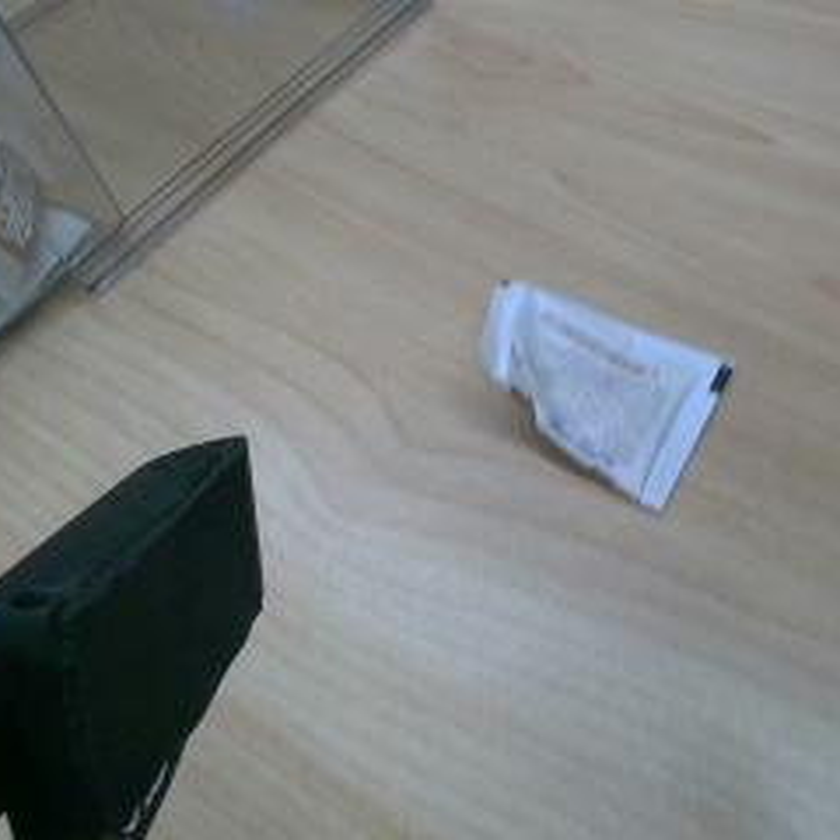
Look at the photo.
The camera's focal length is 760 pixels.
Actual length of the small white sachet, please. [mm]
61 mm
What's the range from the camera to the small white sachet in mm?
199 mm
